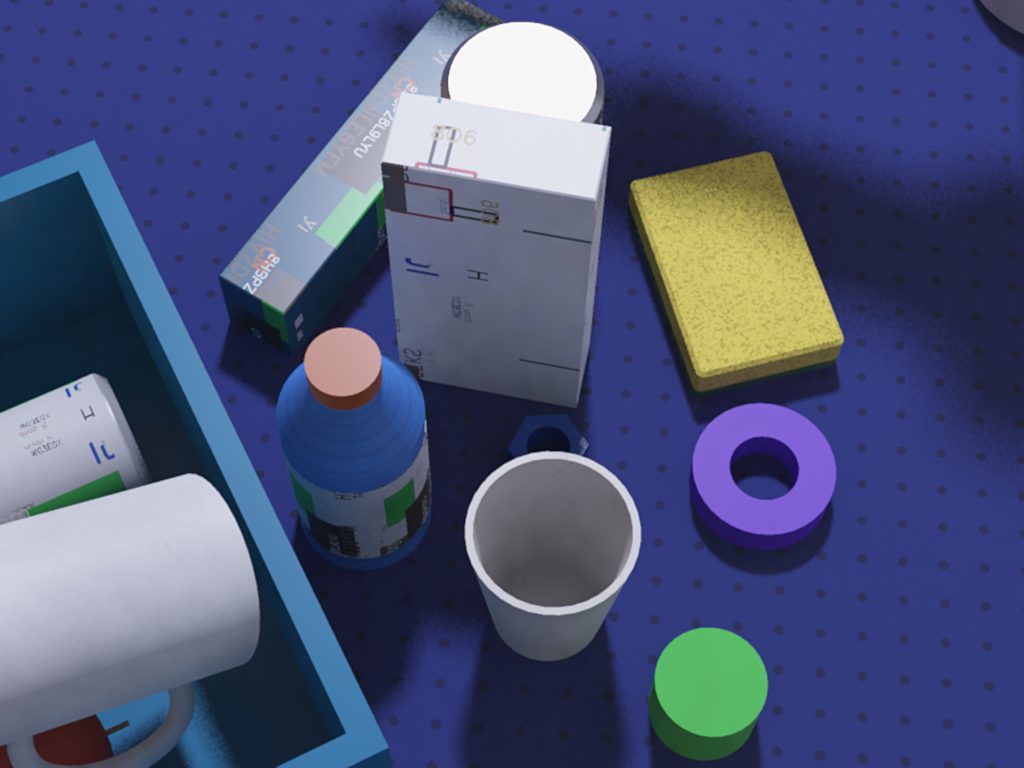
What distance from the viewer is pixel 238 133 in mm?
955

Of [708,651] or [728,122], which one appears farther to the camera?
[728,122]

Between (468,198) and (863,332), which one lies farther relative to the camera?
(863,332)

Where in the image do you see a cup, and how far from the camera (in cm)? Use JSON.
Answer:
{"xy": [551, 550], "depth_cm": 84.2}

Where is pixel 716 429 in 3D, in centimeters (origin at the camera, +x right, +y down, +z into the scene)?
(9.4, 2.1, 86.2)

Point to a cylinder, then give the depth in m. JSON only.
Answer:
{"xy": [707, 693], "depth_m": 0.787}

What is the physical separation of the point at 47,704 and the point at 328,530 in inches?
6.85

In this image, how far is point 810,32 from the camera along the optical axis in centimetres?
98.7

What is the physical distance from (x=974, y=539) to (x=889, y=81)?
0.842 feet

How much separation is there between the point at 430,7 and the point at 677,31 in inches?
5.18

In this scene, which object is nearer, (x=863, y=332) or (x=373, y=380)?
(x=373, y=380)

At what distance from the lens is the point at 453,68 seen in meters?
0.840

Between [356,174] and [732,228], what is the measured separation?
183 mm

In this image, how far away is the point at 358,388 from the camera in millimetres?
725

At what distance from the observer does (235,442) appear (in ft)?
2.447

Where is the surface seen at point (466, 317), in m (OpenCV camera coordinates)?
(-0.020, -0.029, 0.827)

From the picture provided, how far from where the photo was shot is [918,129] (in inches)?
37.80

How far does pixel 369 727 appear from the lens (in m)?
0.695

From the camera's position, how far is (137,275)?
780mm
